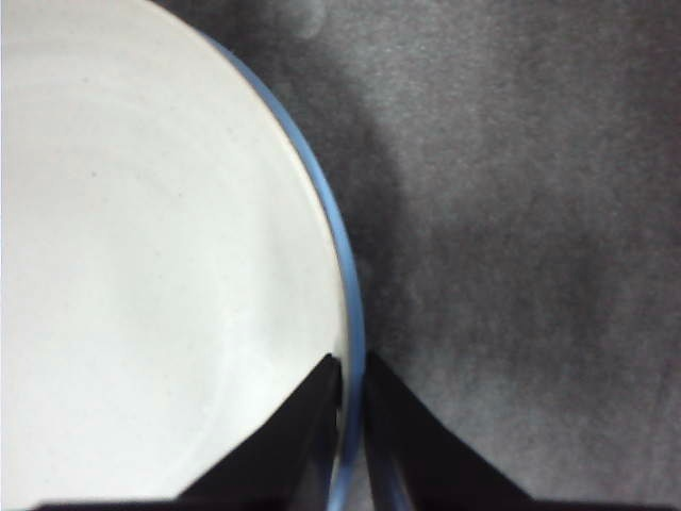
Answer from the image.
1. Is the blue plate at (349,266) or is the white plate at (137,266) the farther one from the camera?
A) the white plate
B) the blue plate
A
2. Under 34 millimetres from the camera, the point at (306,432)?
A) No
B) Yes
A
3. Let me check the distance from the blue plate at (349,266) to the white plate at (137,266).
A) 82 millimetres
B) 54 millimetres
A
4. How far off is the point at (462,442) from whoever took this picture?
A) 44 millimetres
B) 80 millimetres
B
